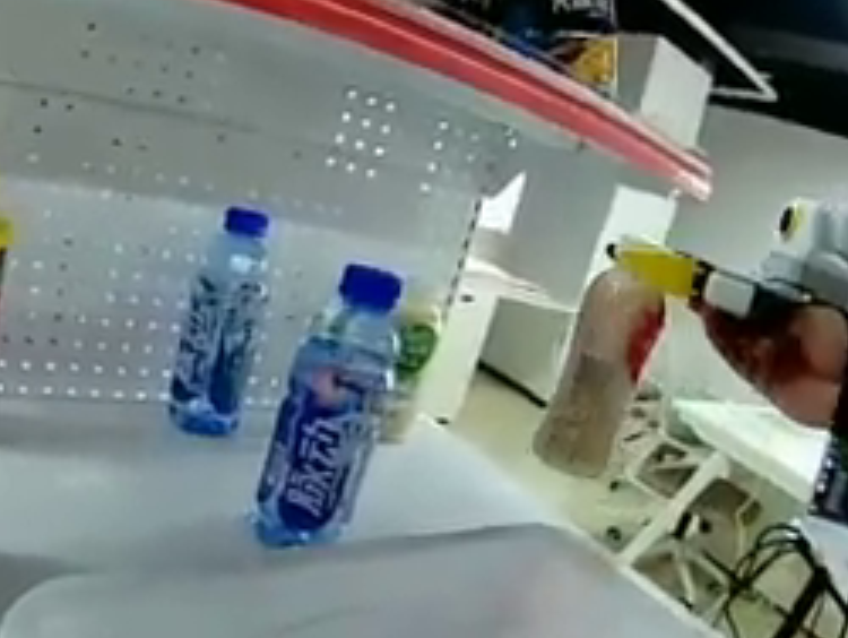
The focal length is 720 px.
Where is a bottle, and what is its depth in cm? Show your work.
Location: (330, 412)
Opposite edges: (287, 396), (378, 423)
Size in pixels = √((378 - 287)² + (423 - 396)²) = 95 px
Actual size ≈ 6.2 cm
Distance = focal length · actual size / size in pixels = 720 · 6.2 / 95 = 47.0 cm
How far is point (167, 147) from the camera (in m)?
0.622
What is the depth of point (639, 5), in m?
3.868
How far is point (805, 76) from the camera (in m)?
3.858
